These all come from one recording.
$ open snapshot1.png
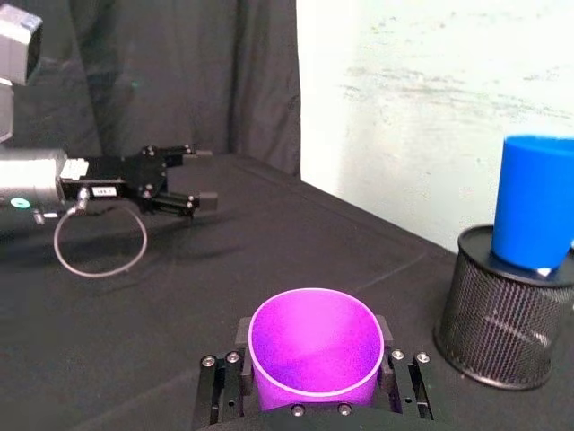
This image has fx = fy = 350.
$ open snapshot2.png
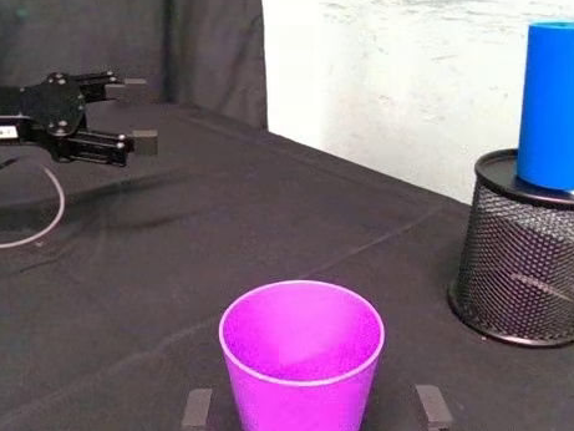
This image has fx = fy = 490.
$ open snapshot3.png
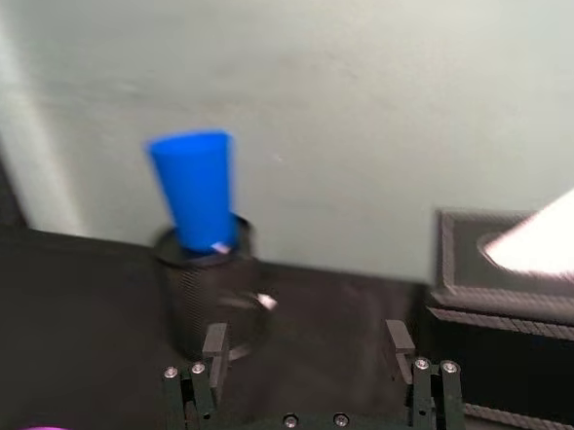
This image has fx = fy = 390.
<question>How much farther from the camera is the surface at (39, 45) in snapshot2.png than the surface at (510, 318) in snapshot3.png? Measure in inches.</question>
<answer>21.3 in</answer>
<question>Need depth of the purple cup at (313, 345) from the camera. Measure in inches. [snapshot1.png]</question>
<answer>around 6.6 in</answer>
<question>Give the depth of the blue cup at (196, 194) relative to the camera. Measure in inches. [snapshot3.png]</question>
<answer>around 10.7 in</answer>
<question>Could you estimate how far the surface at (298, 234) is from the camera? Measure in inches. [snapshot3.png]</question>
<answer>around 29.8 in</answer>
